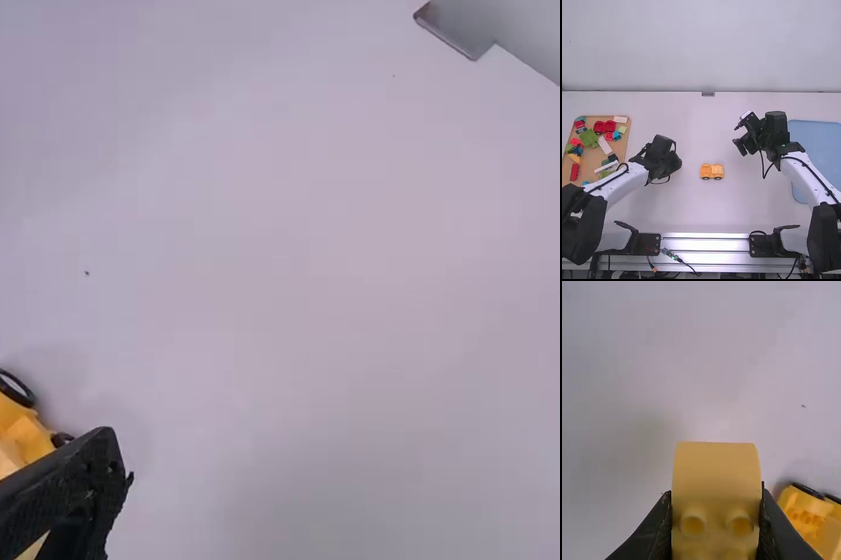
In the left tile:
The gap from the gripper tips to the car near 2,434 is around 205 mm.
